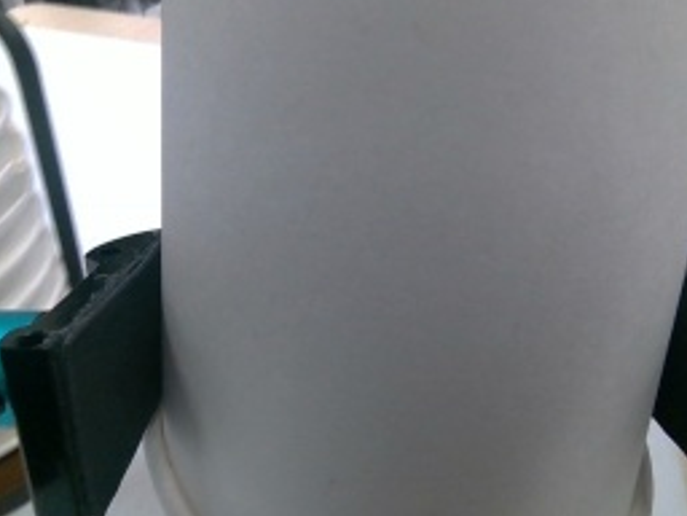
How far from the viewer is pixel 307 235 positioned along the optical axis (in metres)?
0.064

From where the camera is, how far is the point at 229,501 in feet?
0.259

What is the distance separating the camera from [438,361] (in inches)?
2.56

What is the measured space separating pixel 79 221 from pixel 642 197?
0.286m

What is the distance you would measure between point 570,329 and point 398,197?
2.6cm

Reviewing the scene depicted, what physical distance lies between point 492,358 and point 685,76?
3.7cm

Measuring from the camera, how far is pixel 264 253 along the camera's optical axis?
0.067m

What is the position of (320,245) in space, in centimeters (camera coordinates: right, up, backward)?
(-0.3, 0.1, -6.4)

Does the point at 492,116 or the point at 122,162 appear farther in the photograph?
the point at 122,162

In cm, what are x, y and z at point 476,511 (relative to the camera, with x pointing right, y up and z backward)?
(1.6, -3.1, -7.1)

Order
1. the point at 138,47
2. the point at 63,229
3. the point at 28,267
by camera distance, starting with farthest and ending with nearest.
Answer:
the point at 138,47 > the point at 63,229 > the point at 28,267

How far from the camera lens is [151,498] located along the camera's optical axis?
0.615 feet

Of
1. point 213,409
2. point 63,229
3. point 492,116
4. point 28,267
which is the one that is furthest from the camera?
point 63,229

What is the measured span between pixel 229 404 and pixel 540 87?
0.053m

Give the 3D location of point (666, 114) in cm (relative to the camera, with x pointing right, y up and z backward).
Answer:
(3.5, 1.6, -6.3)

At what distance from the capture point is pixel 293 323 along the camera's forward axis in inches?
2.67

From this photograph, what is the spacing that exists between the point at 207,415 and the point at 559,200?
53 millimetres

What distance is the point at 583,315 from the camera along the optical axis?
0.219 feet

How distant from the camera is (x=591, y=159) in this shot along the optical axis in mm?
60

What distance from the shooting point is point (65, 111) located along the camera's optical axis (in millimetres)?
386

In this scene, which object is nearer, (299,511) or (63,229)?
(299,511)

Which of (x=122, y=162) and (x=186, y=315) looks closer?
(x=186, y=315)

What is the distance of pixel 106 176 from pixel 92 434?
28.6 cm
